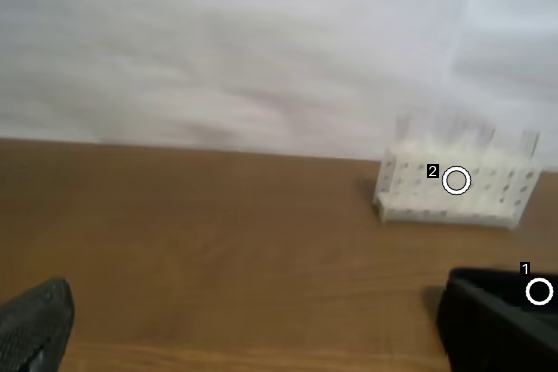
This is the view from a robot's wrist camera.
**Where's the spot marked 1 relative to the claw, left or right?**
Right

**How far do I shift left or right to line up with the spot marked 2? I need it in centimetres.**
Right 22.9 cm

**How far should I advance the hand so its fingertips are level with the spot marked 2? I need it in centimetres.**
32.1 cm

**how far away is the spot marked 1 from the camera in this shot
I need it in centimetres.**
34.4 cm

